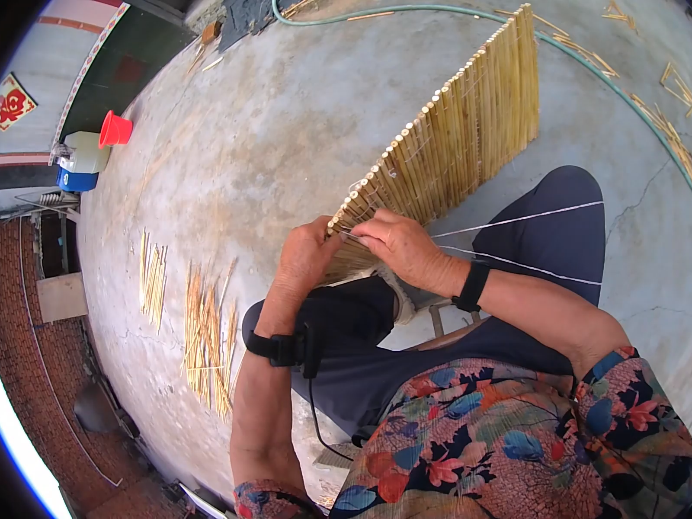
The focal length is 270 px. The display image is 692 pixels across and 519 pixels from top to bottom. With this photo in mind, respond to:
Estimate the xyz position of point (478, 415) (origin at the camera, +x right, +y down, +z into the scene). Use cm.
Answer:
(13.1, 16.0, 21.2)

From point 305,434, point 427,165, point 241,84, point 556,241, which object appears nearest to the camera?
point 556,241

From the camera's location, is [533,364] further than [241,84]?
No

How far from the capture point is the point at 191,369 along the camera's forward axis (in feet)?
4.12

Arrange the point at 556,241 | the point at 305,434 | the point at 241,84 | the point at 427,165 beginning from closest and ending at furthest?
1. the point at 556,241
2. the point at 427,165
3. the point at 241,84
4. the point at 305,434

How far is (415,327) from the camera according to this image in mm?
749

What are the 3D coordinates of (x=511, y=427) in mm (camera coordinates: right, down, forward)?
(144, 153, 168)

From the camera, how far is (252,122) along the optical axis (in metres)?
0.87

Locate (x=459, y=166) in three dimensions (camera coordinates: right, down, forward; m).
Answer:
(0.228, -0.189, 0.481)

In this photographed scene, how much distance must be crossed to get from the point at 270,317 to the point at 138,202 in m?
1.71

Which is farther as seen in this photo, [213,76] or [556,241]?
[213,76]

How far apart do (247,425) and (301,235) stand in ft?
0.76

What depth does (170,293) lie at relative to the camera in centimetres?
125.2

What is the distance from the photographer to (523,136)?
50.8 cm

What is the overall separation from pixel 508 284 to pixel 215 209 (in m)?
1.05

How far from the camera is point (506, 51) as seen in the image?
0.28m

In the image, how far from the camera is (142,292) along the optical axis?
144.3cm

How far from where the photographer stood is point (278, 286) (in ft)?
1.01

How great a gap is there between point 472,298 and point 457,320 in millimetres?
439

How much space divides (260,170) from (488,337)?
33.59 inches

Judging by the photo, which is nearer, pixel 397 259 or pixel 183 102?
pixel 397 259

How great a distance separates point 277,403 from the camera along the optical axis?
263 mm

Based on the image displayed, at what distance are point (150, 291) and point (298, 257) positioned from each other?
1.64 m
